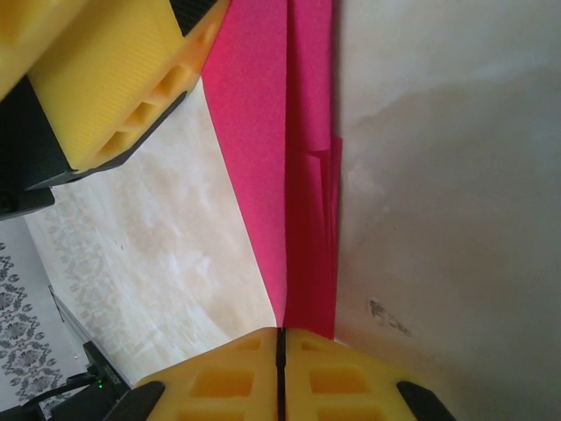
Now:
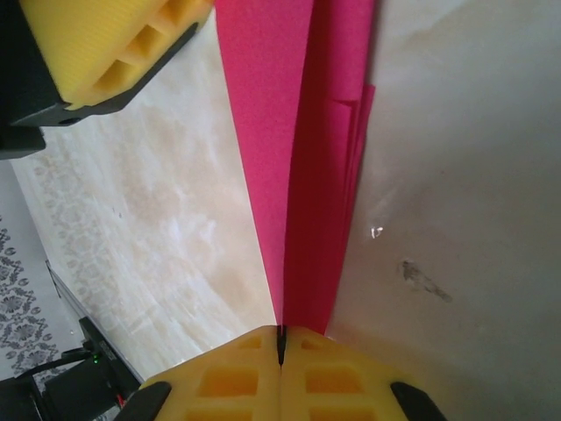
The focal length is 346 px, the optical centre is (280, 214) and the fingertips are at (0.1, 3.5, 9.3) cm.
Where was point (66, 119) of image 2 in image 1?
[73, 179]
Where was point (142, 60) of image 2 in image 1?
[139, 126]
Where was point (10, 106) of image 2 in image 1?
[25, 175]
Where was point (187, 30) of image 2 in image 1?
[177, 97]
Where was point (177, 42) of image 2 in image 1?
[169, 107]
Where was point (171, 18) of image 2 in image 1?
[163, 93]
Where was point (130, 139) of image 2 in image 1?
[130, 182]
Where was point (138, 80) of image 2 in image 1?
[135, 141]
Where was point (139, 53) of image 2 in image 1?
[136, 121]
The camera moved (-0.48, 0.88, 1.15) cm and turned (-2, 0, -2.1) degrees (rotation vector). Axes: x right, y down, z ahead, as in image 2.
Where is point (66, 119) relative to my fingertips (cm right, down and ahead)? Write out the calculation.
In image 1: (73, 179)
Lens distortion: small
Without the rotation = (73, 179) rotated by (2, 0, 2.1) degrees = (74, 159)
Parallax in y = 159 - 119 = 40 px
Pixels from centre = 159 - 214 = -55 px
Depth = (focal length * move down - pixels from centre * move ahead) / parallax = (346 * 0.88 - (-55) * 1.15) / 40 = (304.48 - (-63.25)) / 40 = 367.73 / 40 = 9.2 cm
Right of the camera = (x - centre x) * depth / focal length = (66 - 280) * 9.2 / 346 = -5.7 cm
Down from the camera = (y - centre y) * depth / focal length = (119 - 214) * 9.2 / 346 = -2.5 cm
Offset = (right, down, depth) - fingertips = (-5.7, -2.5, 9.2) - (0.1, 3.5, 9.3) = (-5.8, -6.0, -0.1) cm
Between the fingers? no
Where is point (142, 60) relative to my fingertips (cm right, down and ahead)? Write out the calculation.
In image 1: (139, 126)
Lens distortion: small
Without the rotation = (139, 126) rotated by (2, 0, 2.1) degrees = (141, 108)
Parallax in y = 108 - 60 = 48 px
Pixels from centre = 108 - 214 = -106 px
Depth = (focal length * move down - pixels from centre * move ahead) / parallax = (346 * 0.88 - (-106) * 1.15) / 48 = (304.48 - (-121.9)) / 48 = 426.38 / 48 = 8.9 cm
Right of the camera = (x - centre x) * depth / focal length = (142 - 280) * 8.9 / 346 = -3.5 cm
Down from the camera = (y - centre y) * depth / focal length = (60 - 214) * 8.9 / 346 = -4.0 cm
Offset = (right, down, depth) - fingertips = (-3.5, -4.0, 8.9) - (0.1, 3.5, 9.3) = (-3.6, -7.5, -0.4) cm
Between the fingers? no
